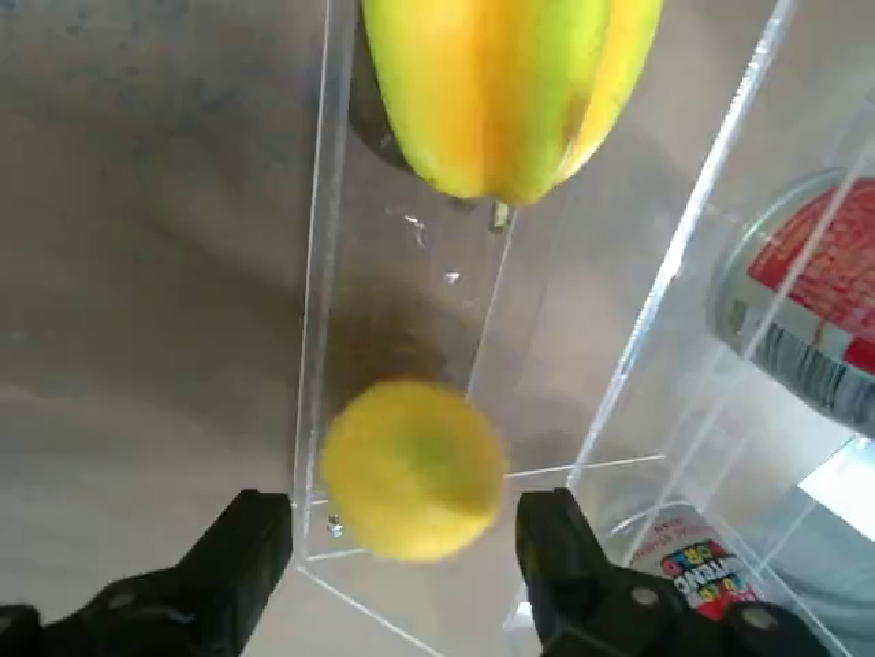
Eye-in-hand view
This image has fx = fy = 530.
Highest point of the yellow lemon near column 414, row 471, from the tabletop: 72 mm
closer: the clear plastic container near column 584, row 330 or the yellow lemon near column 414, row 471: The yellow lemon
